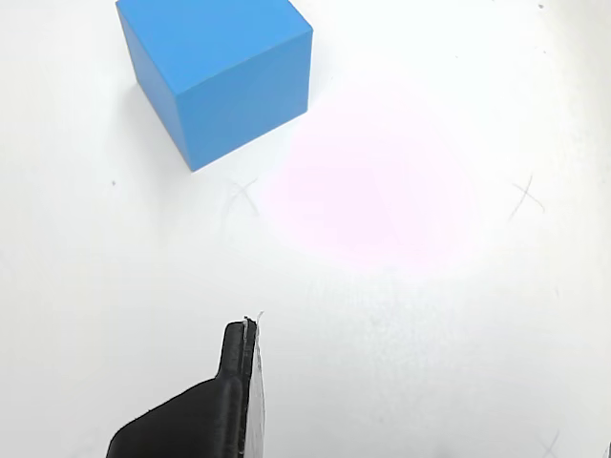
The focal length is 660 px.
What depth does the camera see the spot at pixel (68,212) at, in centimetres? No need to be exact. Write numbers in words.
twenty-two centimetres
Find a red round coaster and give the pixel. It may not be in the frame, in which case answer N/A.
N/A
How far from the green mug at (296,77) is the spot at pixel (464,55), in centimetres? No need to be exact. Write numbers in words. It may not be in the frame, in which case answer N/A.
N/A
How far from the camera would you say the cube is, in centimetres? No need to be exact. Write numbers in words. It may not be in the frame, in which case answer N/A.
nineteen centimetres
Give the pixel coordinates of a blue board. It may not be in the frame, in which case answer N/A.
N/A
